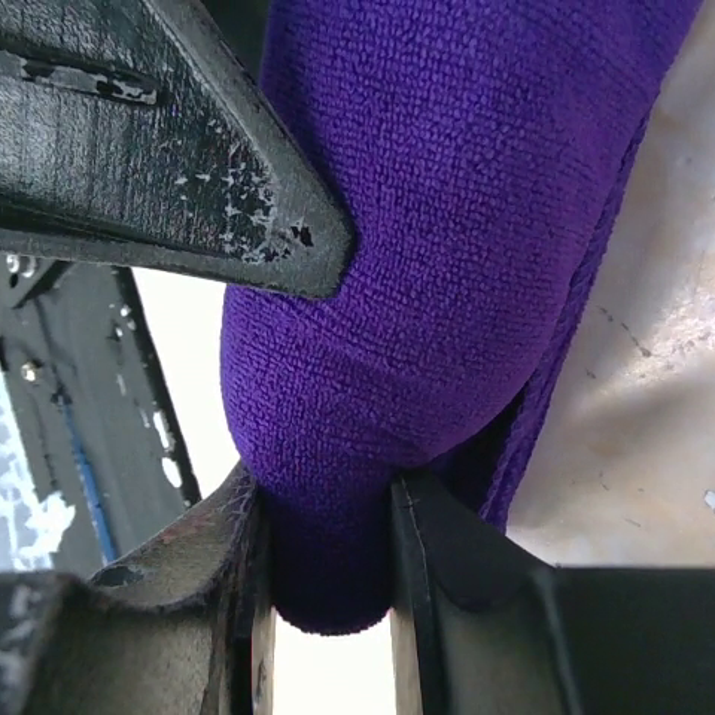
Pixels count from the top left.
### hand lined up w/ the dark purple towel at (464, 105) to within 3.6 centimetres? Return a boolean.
False

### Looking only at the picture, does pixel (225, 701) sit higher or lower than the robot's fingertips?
Lower

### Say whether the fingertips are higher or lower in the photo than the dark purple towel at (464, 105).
Lower

